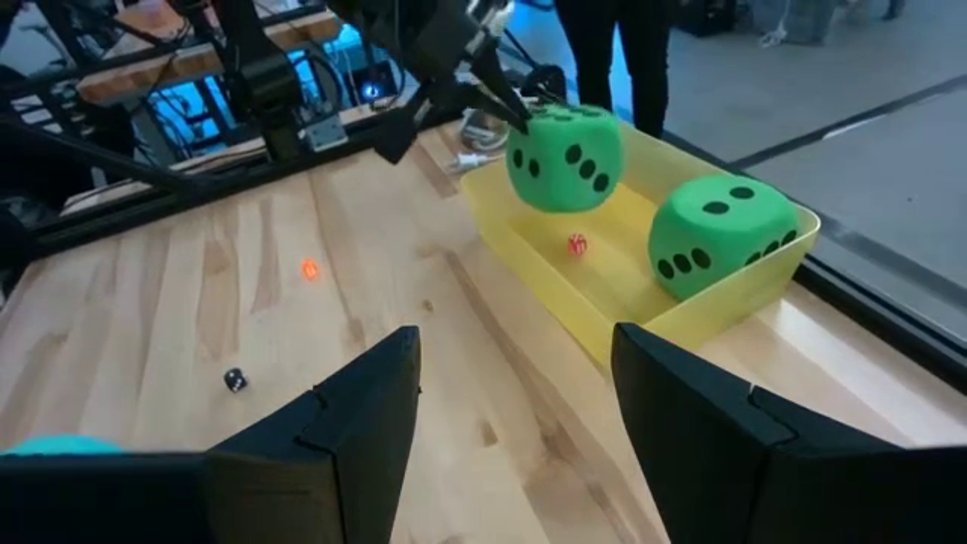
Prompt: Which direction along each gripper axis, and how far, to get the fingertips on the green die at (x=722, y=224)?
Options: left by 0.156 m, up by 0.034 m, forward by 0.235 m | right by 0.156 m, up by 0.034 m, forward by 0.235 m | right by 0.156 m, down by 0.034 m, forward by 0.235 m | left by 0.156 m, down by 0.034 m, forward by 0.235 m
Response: right by 0.156 m, down by 0.034 m, forward by 0.235 m

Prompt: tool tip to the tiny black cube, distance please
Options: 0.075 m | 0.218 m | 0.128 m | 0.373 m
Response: 0.373 m

